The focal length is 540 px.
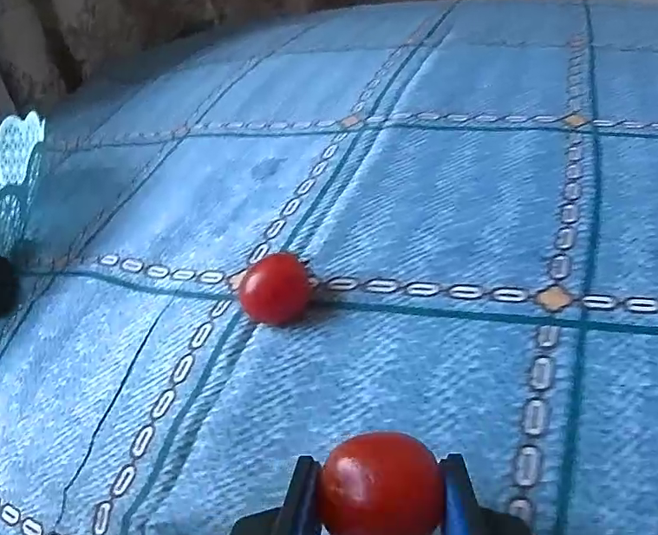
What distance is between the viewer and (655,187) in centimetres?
19.9

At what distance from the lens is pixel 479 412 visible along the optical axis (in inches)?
5.83

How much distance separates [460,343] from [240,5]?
759 millimetres

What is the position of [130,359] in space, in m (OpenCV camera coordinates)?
(-0.082, 0.036, 0.207)

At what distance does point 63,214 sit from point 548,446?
312 mm

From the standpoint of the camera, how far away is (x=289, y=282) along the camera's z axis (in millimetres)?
190

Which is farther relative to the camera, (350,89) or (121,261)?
(350,89)

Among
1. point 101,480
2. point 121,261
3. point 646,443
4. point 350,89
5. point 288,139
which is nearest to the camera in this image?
point 646,443

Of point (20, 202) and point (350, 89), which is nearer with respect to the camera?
point (20, 202)

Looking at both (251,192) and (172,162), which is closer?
(251,192)

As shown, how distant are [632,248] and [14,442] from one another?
10.23 inches

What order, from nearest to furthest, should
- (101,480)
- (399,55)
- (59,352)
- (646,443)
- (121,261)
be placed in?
(646,443), (101,480), (59,352), (121,261), (399,55)

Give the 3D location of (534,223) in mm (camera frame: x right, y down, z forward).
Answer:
(81, -19, 203)

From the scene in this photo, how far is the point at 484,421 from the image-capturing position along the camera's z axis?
14.5 cm

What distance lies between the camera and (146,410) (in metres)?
0.184

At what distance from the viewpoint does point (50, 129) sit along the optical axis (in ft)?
1.469

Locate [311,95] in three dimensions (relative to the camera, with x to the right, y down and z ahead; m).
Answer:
(-0.013, -0.115, 0.344)

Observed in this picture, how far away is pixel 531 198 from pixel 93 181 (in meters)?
0.281

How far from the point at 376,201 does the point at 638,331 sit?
128 millimetres

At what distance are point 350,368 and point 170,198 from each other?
0.167 meters

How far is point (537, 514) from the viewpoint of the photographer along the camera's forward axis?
120 millimetres

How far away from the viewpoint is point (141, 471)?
0.538ft

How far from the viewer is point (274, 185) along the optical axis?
27.4cm
